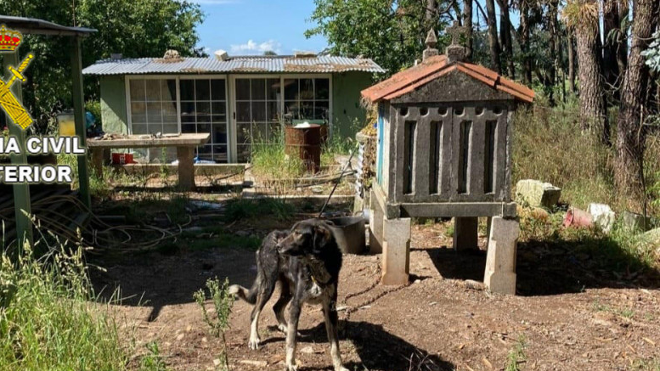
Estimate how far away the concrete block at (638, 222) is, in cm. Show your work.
Opposite edges: (622, 219), (650, 225)
Physical size ≈ 33.1 cm
Size in pixels = √((650 - 622)² + (225 - 219)²) = 29 px
Focal length ≈ 690 px
Depth = focal length · physical size / size in pixels = 690 · 33.1 / 29 = 787.6 cm
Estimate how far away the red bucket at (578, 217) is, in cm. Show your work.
Opposite edges: (562, 221), (593, 222)
Physical size ≈ 37.1 cm
Size in pixels = √((593 - 562)² + (222 - 221)²) = 31 px
Depth = focal length · physical size / size in pixels = 690 · 37.1 / 31 = 825.8 cm
